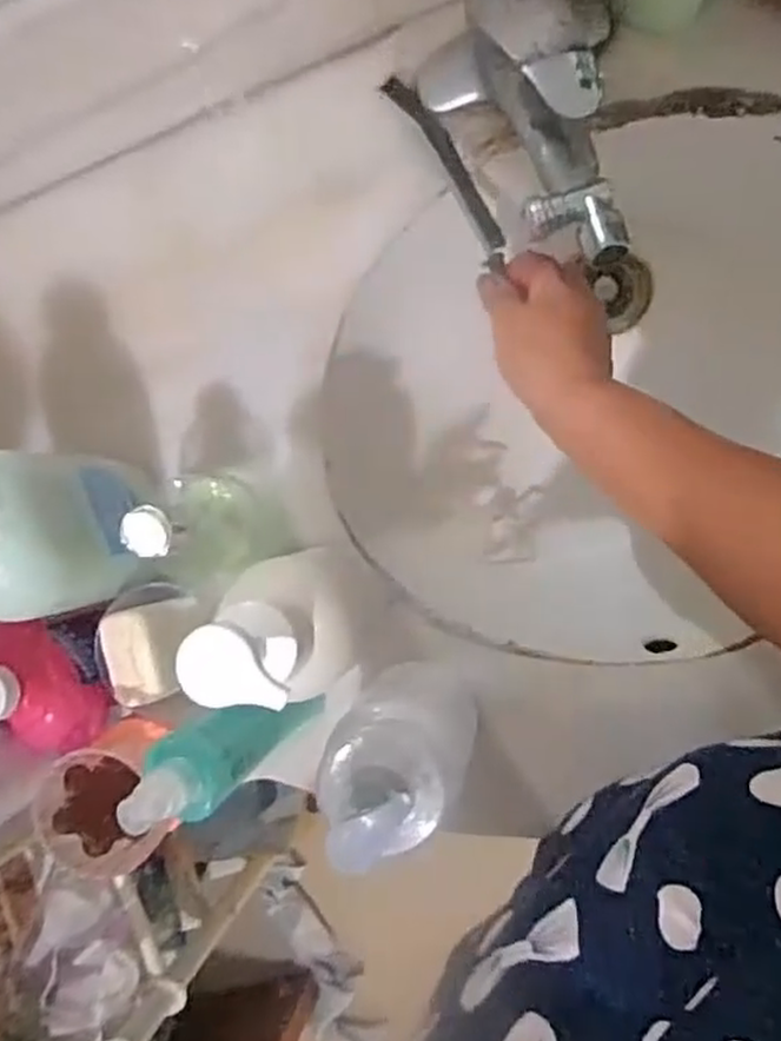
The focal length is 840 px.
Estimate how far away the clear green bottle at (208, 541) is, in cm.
48.8
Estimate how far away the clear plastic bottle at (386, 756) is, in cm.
44.6
